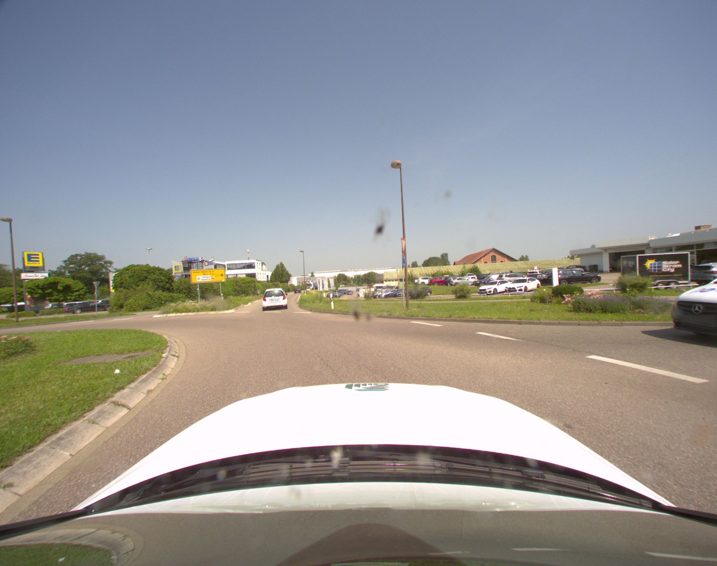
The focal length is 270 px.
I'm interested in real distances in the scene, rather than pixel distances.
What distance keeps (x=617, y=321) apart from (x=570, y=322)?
1.16m

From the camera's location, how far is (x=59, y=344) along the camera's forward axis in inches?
318

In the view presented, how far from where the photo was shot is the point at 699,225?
1805 inches

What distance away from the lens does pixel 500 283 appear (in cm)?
2871

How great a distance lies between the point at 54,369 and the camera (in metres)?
4.95

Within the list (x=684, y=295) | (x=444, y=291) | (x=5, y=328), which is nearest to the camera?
(x=684, y=295)

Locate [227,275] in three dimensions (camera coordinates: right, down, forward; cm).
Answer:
(-1196, -52, 2361)

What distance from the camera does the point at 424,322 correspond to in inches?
401

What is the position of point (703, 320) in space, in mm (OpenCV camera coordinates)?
(7086, 802, 5594)

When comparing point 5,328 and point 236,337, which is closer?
point 236,337

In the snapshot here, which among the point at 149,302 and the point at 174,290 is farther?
the point at 174,290

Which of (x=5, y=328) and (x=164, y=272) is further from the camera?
(x=164, y=272)

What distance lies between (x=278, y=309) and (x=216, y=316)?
4032mm

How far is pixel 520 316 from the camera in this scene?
30.4 ft

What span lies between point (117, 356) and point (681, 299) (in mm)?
12825

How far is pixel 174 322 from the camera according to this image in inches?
589

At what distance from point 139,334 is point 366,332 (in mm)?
8029

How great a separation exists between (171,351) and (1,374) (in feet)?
8.30

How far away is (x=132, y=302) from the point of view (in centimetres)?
2872

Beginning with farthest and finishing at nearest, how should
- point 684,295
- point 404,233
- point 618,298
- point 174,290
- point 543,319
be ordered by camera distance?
point 174,290, point 404,233, point 618,298, point 543,319, point 684,295

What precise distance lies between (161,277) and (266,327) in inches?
1212

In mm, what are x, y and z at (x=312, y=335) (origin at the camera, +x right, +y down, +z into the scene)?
(-1600, 1695, 8516)

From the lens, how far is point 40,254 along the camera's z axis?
36510mm
